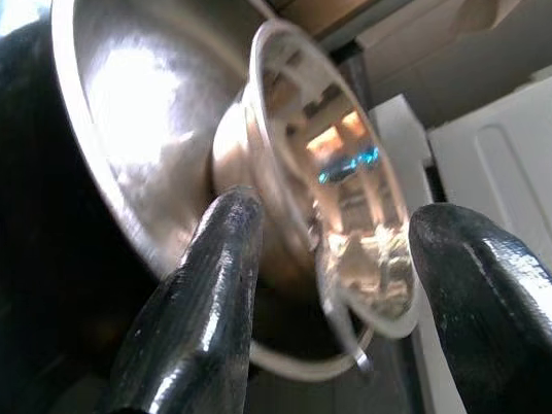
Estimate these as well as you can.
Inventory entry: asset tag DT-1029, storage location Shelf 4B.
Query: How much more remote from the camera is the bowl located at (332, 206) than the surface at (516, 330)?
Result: 16.9 cm
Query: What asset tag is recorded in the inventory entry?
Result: DT-1029
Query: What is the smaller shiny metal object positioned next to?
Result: It is next to a larger, round metal object.
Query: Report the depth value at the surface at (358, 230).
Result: 22.6 cm
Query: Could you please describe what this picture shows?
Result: The picture is a close view of shiny, round metal kitchenware between two dark gripper fingers, with pale surfaces in the background.
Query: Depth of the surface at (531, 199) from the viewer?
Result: 40.2 cm
